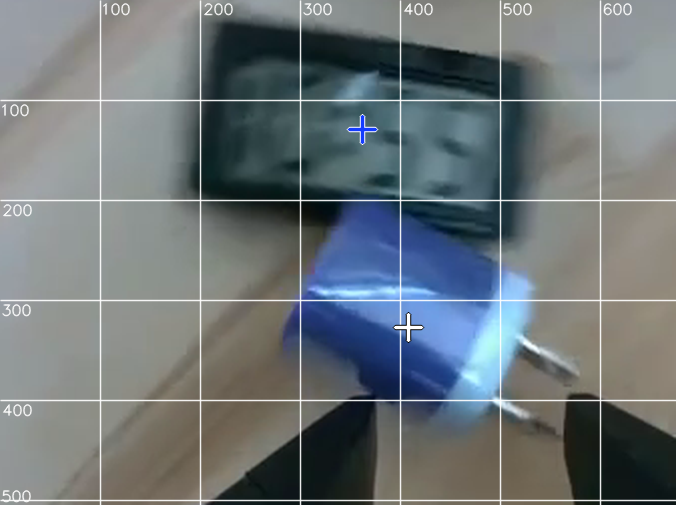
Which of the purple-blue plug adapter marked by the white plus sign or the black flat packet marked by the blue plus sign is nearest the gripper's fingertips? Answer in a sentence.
Of the black flat packet marked by the blue plus sign and the purple-blue plug adapter marked by the white plus sign, the fingertips are closer to the purple-blue plug adapter.
